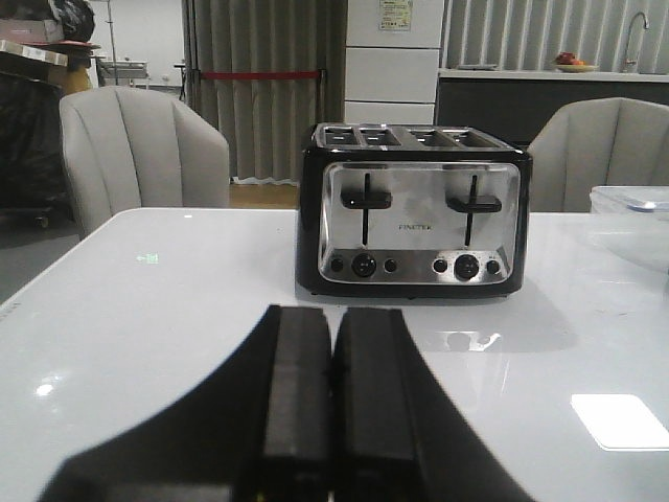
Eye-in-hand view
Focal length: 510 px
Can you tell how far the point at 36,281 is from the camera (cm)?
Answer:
It's roughly 62.0 centimetres from the lens.
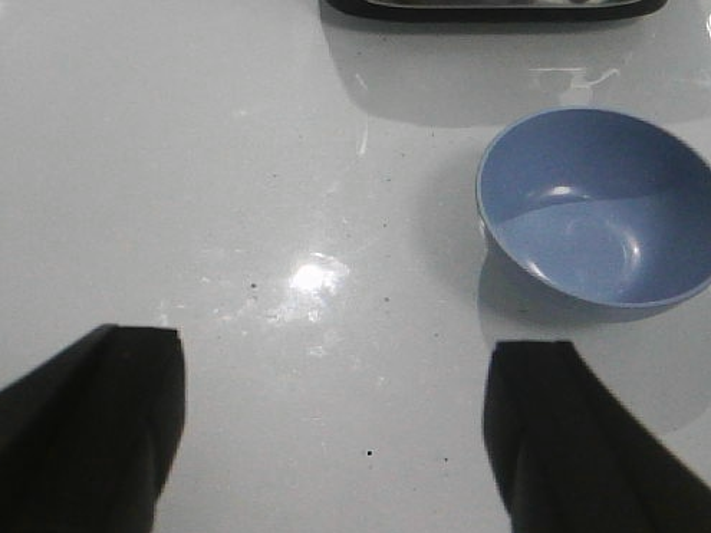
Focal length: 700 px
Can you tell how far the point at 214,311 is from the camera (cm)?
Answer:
It's roughly 40.4 centimetres from the lens.
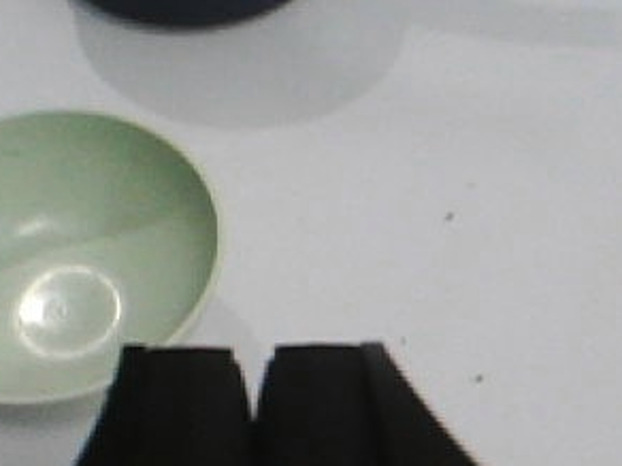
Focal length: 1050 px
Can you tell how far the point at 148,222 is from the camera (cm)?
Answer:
It's roughly 46.1 centimetres from the lens.
